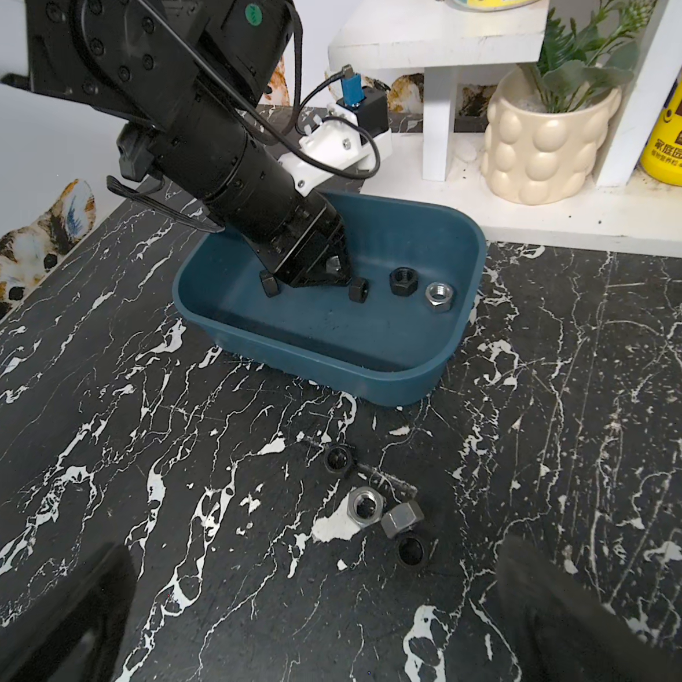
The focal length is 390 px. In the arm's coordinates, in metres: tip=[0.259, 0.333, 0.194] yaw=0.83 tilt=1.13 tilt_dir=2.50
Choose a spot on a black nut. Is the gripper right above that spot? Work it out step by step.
Black nut: at (402, 281)
Going straight down, the gripper lands at: (381, 622)
Offset right in the image ≈ 0.044 m
Offset up in the image ≈ 0.249 m
Image right, in the arm's axes = (cos(yaw), sin(yaw)) = (cos(0.83), sin(0.83)) = (0.675, 0.738)
Image up, in the arm's axes = (-sin(yaw), cos(yaw)) = (-0.738, 0.675)
Move = offset right × image right + offset up × image up = 0.044 × (0.675, 0.738) + 0.249 × (-0.738, 0.675) = (-0.154, 0.201) m
New position = tip + move = (0.259, 0.333) + (-0.154, 0.201) = (0.105, 0.534) m
Length of the move = √((-0.154)² + 0.201²) = 0.253 m
Lined up (within 0.02 m)? 0.253 ≥ 0.02, so no
